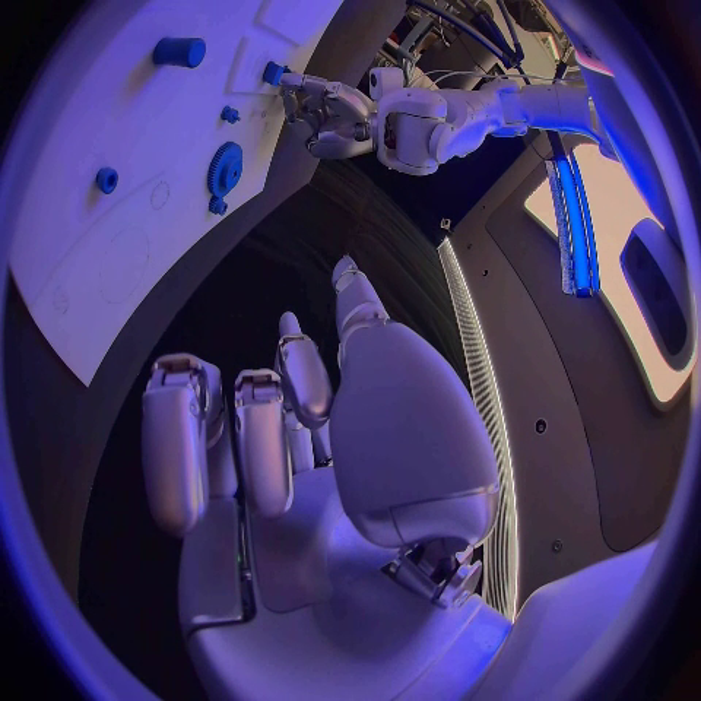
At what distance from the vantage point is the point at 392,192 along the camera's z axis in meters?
2.37

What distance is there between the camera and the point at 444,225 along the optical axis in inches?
103.67

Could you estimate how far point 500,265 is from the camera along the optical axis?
1.80 meters

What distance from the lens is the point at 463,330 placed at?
1979 millimetres

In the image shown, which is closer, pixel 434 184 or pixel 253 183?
pixel 253 183

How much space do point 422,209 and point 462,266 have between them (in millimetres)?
930

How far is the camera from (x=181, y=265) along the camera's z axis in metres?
0.22

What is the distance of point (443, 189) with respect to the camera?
2.42 metres

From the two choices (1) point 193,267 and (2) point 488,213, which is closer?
(1) point 193,267

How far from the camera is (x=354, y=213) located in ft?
4.57

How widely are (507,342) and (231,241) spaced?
2109 mm

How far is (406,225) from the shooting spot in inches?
88.14

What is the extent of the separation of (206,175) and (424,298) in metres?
1.76

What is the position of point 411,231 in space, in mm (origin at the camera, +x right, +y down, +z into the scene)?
(849, -1222, 2278)

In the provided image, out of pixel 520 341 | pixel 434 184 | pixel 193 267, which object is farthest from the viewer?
pixel 434 184

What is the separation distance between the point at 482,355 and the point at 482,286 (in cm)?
72.7

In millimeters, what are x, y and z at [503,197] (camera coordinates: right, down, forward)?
(2372, -1830, 2036)

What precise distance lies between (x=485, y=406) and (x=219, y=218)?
1.98 metres

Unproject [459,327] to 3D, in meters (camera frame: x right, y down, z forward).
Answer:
(1.316, -0.202, 2.042)

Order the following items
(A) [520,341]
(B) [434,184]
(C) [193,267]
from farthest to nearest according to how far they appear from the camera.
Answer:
(B) [434,184]
(A) [520,341]
(C) [193,267]

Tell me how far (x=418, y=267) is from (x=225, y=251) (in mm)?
1909

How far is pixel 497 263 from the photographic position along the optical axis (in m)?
1.84

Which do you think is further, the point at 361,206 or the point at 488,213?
the point at 488,213
